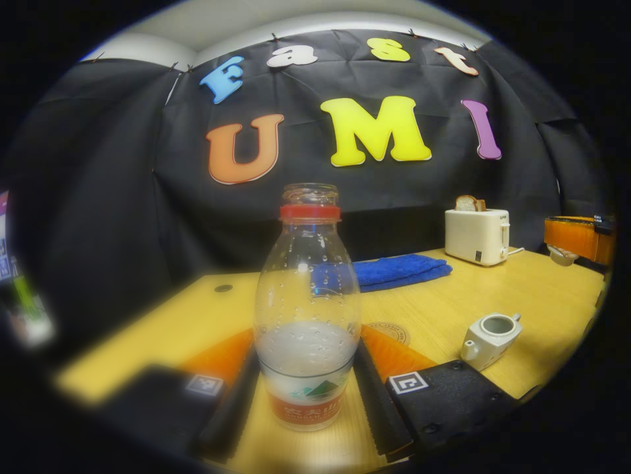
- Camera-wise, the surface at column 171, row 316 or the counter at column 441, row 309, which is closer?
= counter at column 441, row 309
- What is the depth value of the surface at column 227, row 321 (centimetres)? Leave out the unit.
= 32.2
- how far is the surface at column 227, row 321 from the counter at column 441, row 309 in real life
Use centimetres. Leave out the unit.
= 36.8
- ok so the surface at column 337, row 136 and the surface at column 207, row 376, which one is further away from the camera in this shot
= surface at column 337, row 136
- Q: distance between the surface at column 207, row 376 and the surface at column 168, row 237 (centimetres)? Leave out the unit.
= 77.9
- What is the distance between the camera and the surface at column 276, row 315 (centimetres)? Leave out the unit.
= 9.2
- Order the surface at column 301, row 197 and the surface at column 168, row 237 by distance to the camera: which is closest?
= surface at column 301, row 197
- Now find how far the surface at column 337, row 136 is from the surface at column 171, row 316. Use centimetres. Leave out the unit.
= 70.0
